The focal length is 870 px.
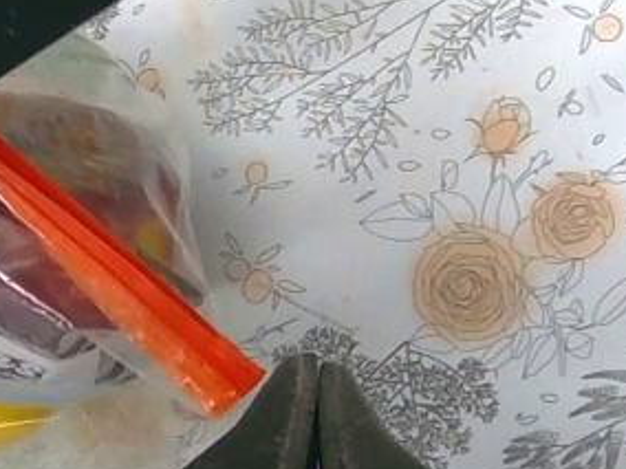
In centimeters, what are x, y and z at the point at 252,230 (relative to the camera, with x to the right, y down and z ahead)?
(-2.2, -0.1, 32.3)

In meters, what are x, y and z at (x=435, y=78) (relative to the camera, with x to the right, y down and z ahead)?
(0.043, -0.055, 0.306)

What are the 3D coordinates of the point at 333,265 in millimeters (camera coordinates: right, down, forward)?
(8, 11, 313)

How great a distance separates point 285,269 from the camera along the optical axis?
318 millimetres

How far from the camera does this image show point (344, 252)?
312mm

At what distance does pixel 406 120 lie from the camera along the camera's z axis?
1.011 feet

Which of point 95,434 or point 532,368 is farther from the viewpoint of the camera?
point 95,434

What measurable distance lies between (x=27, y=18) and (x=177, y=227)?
0.466ft

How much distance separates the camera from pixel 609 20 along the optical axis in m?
0.29

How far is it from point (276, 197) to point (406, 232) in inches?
1.99

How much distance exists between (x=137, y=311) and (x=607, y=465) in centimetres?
19.1

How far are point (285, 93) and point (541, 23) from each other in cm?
9.4

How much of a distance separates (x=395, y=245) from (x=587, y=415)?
8.7 centimetres

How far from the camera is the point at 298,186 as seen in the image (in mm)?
319

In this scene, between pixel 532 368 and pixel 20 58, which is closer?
pixel 20 58

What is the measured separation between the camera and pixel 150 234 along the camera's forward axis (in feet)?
0.68

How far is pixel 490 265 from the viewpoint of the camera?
29.7cm

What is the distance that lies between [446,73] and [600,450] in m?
0.14

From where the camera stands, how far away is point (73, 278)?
0.16 m

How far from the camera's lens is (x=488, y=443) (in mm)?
294

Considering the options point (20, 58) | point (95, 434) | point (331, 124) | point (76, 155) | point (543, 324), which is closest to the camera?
point (20, 58)

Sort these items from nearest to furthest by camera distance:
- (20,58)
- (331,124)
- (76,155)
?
1. (20,58)
2. (76,155)
3. (331,124)

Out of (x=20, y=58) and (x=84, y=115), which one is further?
(x=84, y=115)
